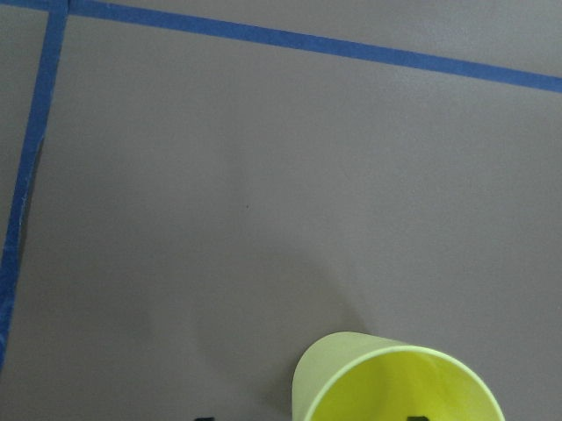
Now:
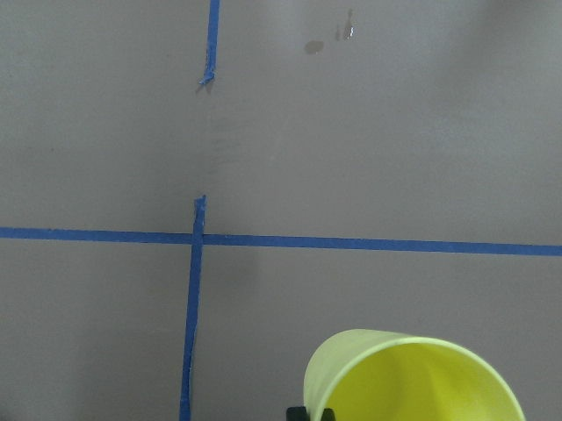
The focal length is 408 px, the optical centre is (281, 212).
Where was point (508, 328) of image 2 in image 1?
[525, 194]
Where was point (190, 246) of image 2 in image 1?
[45, 13]
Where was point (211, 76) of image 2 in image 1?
out of view
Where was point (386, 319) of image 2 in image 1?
[348, 161]
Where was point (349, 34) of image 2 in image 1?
out of view
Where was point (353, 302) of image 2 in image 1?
[300, 130]
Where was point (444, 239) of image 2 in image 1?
[449, 56]
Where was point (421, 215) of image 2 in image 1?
[420, 17]
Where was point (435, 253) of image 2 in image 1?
[433, 75]
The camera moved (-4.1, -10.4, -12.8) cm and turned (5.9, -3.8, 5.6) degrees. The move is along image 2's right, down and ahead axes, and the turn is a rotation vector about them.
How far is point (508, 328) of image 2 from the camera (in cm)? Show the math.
Match in image 1: (525, 194)
Lens distortion: small
With the camera's turn undone = (525, 194) rotated by (-5.9, 3.8, -5.6) degrees = (562, 210)
Shift in y = 210 - 328 = -118 px
Pixels from centre = 210 - 212 = -2 px
Depth = (focal length · move down - pixels from centre · move ahead) / shift = (408 · (-10.4) - (-2) · (-12.8)) / (-118) = (-4243.2 - 25.6) / (-118) = -4268.8 / (-118) = 36.2 cm
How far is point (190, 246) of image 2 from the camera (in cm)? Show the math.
Match in image 1: (45, 13)
Lens distortion: small
With the camera's turn undone = (45, 13) rotated by (-5.9, 3.8, -5.6) degrees = (73, 89)
Shift in y = 89 - 246 = -157 px
Pixels from centre = 89 - 212 = -123 px
Depth = (focal length · move down - pixels from centre · move ahead) / shift = (408 · (-10.4) - (-123) · (-12.8)) / (-157) = (-4243.2 - 1574.4) / (-157) = -5817.6 / (-157) = 37.1 cm
